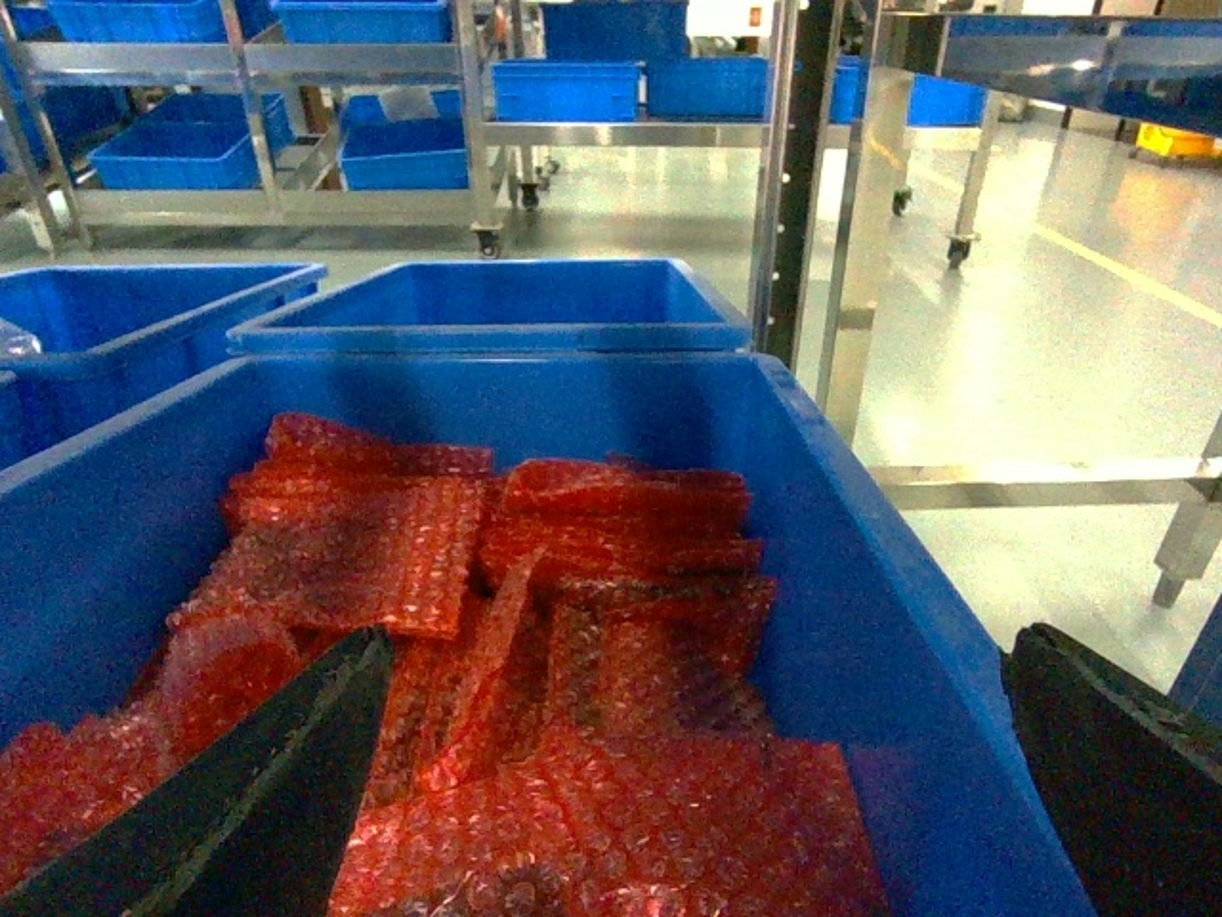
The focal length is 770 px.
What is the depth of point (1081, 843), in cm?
8.6
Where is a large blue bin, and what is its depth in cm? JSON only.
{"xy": [468, 306], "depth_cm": 93.5}
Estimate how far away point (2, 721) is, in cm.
28.0
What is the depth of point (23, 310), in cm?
85.9
